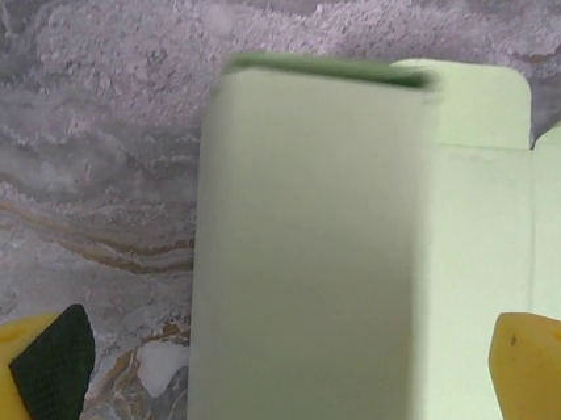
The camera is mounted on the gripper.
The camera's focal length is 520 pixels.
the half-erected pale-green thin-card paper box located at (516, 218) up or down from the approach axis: Down.
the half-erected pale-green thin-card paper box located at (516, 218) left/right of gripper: Right.
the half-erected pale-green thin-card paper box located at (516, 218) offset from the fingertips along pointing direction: 11.6 centimetres.
